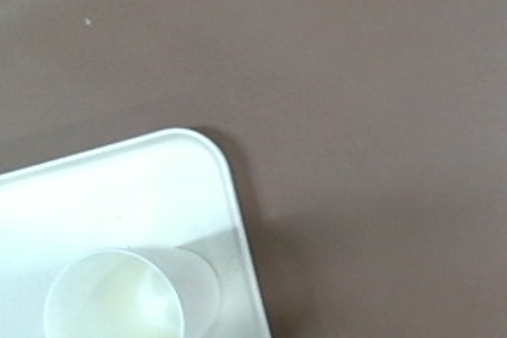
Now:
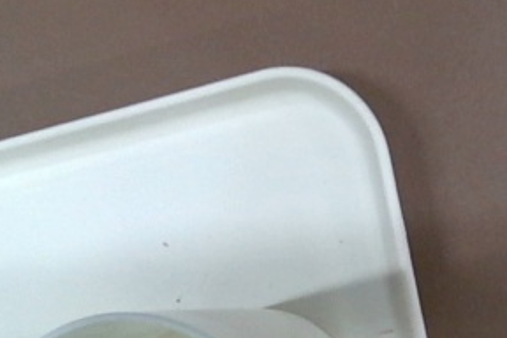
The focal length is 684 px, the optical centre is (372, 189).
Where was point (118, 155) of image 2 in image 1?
[92, 173]
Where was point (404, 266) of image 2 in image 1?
[238, 226]
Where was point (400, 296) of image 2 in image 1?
[238, 240]
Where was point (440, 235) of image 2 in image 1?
[258, 208]
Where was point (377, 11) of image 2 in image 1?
[222, 95]
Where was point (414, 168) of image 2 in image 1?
[244, 175]
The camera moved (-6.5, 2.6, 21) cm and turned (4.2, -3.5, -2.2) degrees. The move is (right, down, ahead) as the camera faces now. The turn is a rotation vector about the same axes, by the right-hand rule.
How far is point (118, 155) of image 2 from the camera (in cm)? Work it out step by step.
In image 1: (92, 173)
Lens distortion: small
With the camera's turn undone = (92, 173) rotated by (-4.2, 3.5, 2.2) degrees = (139, 213)
Shift in y = 213 - 155 = 58 px
Pixels from centre = 213 - 189 = 24 px
Depth = (focal length * move down - pixels from centre * move ahead) / shift = (684 * 2.6 - 24 * 21) / 58 = (1778.4 - 504) / 58 = 1274.4 / 58 = 22.0 cm
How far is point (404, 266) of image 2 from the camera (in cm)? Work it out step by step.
In image 1: (238, 226)
Lens distortion: small
With the camera's turn undone = (238, 226) rotated by (-4.2, 3.5, 2.2) degrees = (278, 272)
Shift in x = 278 - 404 = -126 px
Pixels from centre = 278 - 372 = -94 px
Depth = (focal length * move right - pixels from centre * move ahead) / shift = (684 * (-6.5) - (-94) * 21) / (-126) = (-4446 - (-1974)) / (-126) = -2472 / (-126) = 19.6 cm
